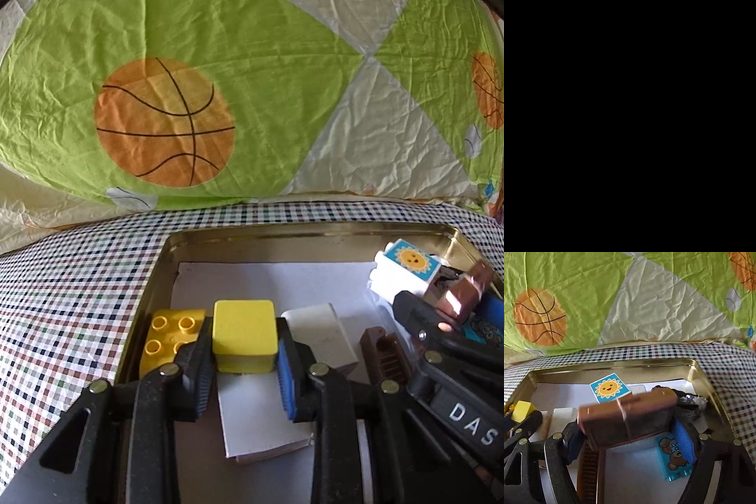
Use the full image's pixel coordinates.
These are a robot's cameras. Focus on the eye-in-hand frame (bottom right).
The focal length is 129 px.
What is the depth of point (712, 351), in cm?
25.9
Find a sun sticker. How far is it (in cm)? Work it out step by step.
Pixel: (609, 388)
Endpoints: (594, 394), (623, 382)
Size in pixels = √((623 - 594)² + (394 - 382)²) = 31 px
True size ≈ 3.1 cm
Distance = focal length × true size / size in pixels = 129 × 3.1 / 31 = 12.9 cm
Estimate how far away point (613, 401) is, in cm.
8.8
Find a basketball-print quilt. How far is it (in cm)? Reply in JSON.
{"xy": [628, 295], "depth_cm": 21.6}
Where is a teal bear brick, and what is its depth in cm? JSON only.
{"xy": [676, 458], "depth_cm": 8.4}
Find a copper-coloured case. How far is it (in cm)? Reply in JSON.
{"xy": [628, 416], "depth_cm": 8.1}
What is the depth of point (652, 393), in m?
0.092
